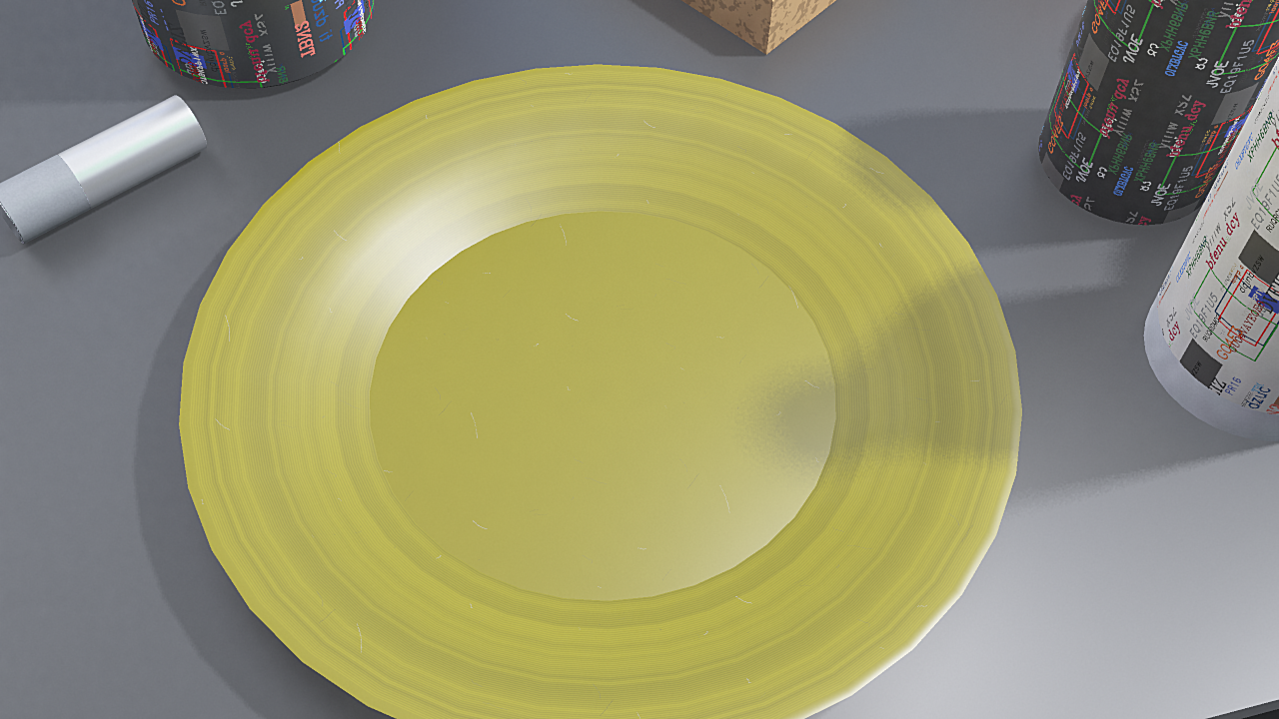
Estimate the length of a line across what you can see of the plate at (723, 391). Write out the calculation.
Real size: about 25.2 cm
Opposite edges: (181, 391), (1019, 391)
Size in pixels = 1019 - 181 = 838 px
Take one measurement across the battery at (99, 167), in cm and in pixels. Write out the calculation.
Real size: about 2.0 cm
Opposite edges: (85, 141), (114, 195)
Size in pixels = sqrt((114 - 85)^2 + (195 - 141)^2) = 61 px
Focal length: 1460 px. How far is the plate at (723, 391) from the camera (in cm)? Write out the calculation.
Depth = focal length * real size / size in pixels = 1460 * 25.2 / 838 = 43.9 cm
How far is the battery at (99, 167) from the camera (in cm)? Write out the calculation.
Depth = focal length * real size / size in pixels = 1460 * 2.0 / 61 = 47.9 cm
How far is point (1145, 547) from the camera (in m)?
0.44
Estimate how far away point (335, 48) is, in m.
0.54
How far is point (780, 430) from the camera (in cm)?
45.5
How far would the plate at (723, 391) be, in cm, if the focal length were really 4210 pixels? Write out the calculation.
Depth = focal length * real size / size in pixels = 4210 * 25.2 / 838 = 126.6 cm
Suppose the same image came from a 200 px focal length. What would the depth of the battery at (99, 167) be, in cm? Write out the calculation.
Depth = focal length * real size / size in pixels = 200 * 2.0 / 61 = 6.6 cm
